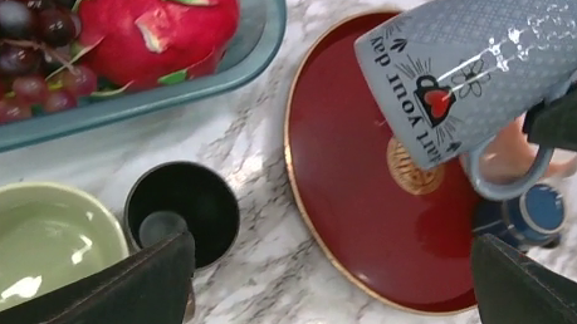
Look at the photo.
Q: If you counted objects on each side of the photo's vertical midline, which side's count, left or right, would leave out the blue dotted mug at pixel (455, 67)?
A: left
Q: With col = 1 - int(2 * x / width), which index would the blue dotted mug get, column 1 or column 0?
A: column 0
